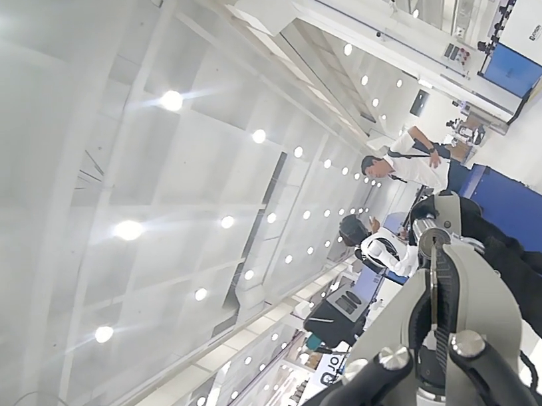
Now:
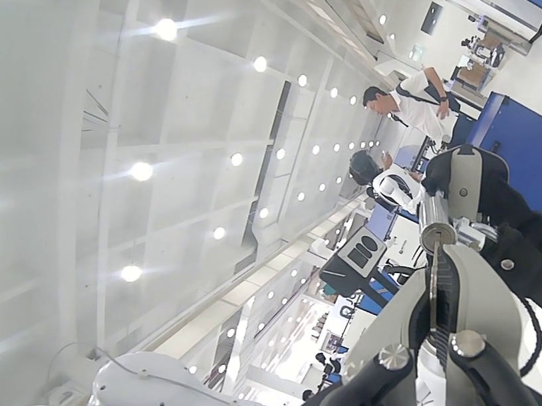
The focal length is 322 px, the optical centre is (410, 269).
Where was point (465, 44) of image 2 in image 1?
[449, 125]
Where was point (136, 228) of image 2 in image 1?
[116, 286]
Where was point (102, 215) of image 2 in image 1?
[83, 271]
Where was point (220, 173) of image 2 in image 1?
[209, 234]
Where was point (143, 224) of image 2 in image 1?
[125, 282]
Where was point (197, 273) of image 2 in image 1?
[174, 334]
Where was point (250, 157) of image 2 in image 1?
[241, 220]
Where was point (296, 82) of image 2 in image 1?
[292, 153]
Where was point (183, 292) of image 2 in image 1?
[156, 354]
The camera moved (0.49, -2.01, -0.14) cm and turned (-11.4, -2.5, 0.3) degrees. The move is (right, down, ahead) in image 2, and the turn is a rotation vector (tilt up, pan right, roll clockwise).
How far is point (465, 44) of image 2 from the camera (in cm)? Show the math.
In image 1: (449, 125)
Lens distortion: too large to triangulate
Depth by eye ≈ 530.9 cm
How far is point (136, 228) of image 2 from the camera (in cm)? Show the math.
In image 1: (116, 286)
Lens distortion: too large to triangulate
Depth by eye ≈ 343.4 cm
